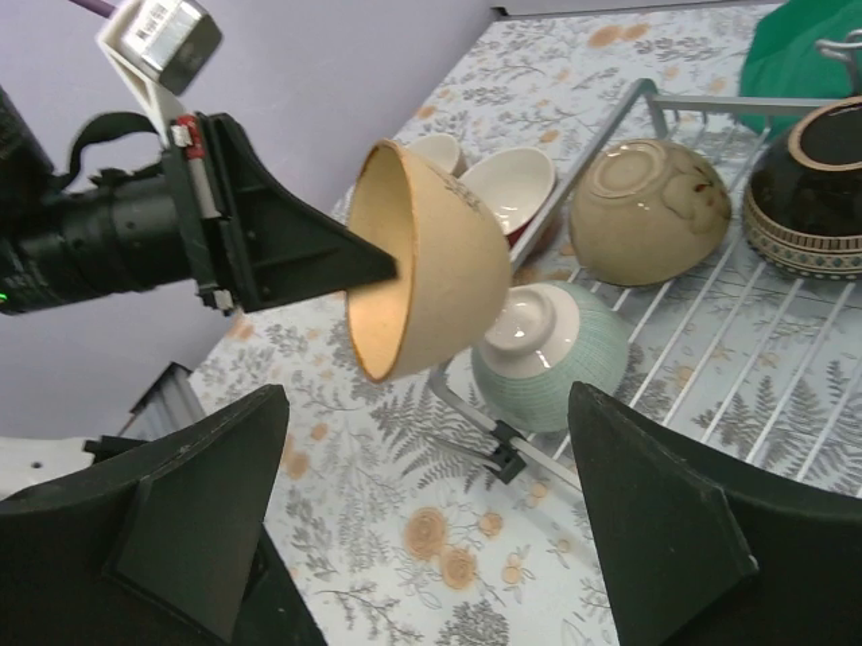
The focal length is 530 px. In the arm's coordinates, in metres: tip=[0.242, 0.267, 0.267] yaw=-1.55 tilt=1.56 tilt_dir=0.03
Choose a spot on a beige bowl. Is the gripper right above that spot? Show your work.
Beige bowl: at (411, 322)
Spot straight below the gripper: (652, 584)
Offset right in the picture ≈ -0.025 m
Offset up in the picture ≈ 0.058 m
Picture right, in the arm's axes = (cos(yaw), sin(yaw)) = (cos(-1.55), sin(-1.55)) = (0.021, -1.000)
Picture up, in the arm's axes = (-sin(yaw), cos(yaw)) = (1.000, 0.021)
Move = offset right * picture right + offset up * picture up = -0.025 * (0.021, -1.000) + 0.058 * (1.000, 0.021) = (0.057, 0.026) m
New position = tip + move = (0.242, 0.267) + (0.057, 0.026) = (0.299, 0.293) m
Length of the move = sqrt(0.057^2 + 0.026^2) = 0.063 m
Lined up (within 0.02 m)? 0.063 >= 0.02, so no
